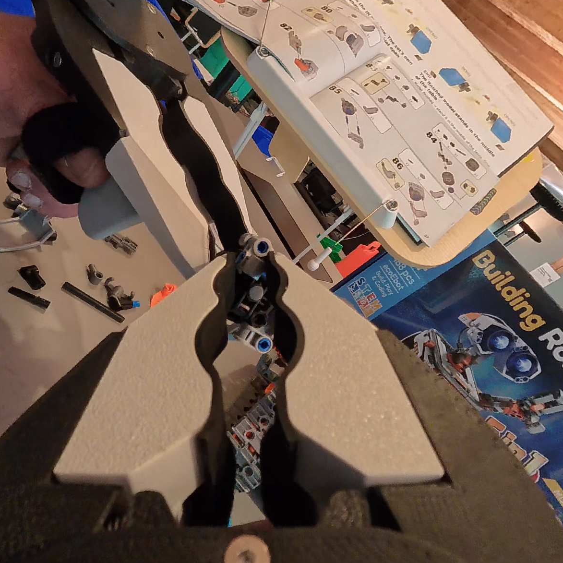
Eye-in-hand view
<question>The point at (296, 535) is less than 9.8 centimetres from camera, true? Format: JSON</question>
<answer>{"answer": true}</answer>
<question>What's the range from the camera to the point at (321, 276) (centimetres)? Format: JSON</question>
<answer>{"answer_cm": 66.8}</answer>
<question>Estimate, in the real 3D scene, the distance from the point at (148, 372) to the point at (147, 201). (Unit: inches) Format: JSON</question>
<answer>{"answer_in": 3.3}</answer>
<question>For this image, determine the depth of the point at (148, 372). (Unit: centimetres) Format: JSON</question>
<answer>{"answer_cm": 8.0}</answer>
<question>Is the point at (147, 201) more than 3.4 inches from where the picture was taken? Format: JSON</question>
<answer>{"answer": true}</answer>
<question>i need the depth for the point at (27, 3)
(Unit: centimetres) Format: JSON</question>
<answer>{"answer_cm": 33.5}</answer>
